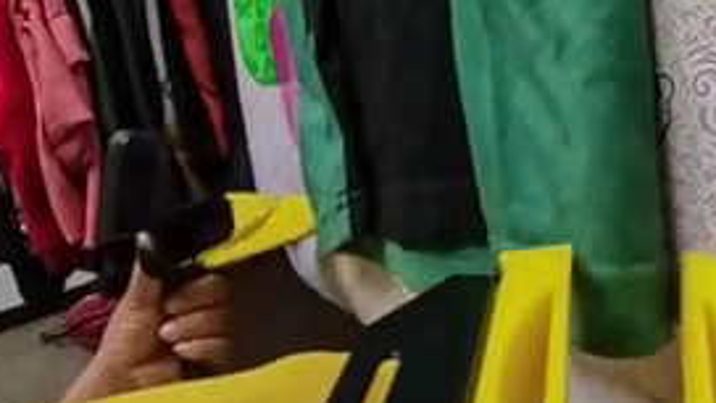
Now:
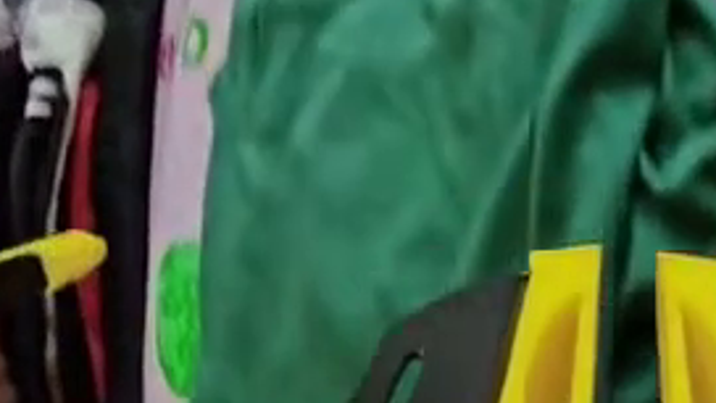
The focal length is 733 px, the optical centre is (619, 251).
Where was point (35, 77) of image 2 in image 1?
out of view
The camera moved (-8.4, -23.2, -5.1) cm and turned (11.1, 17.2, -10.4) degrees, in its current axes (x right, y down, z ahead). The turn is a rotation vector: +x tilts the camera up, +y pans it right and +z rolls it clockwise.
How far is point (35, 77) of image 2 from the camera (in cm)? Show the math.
In image 1: out of view, so can't triangulate
Depth ≈ 59.6 cm
